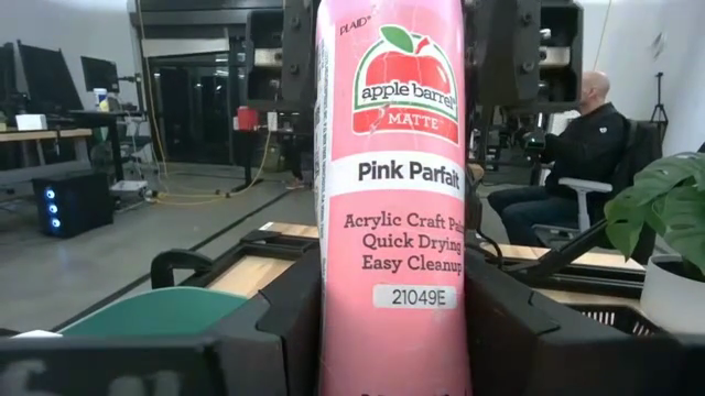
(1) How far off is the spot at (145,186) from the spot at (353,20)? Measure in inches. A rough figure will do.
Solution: Around 174in
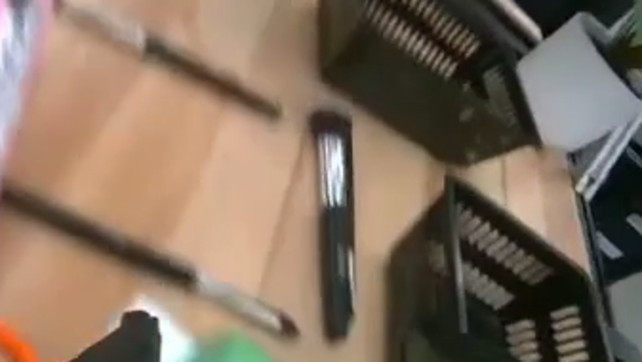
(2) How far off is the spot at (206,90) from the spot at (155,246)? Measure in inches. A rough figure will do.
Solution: Around 4in
